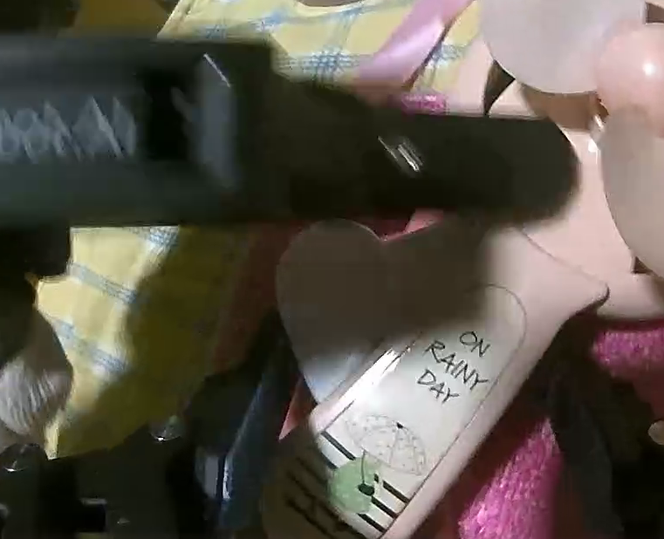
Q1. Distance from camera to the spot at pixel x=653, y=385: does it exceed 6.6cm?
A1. yes

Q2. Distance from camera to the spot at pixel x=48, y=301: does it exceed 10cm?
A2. yes

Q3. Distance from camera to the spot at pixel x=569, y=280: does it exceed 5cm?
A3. yes

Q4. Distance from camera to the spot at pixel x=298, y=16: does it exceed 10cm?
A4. yes

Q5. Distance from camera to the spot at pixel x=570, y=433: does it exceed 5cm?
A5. yes

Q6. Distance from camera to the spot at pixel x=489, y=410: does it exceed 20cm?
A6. no

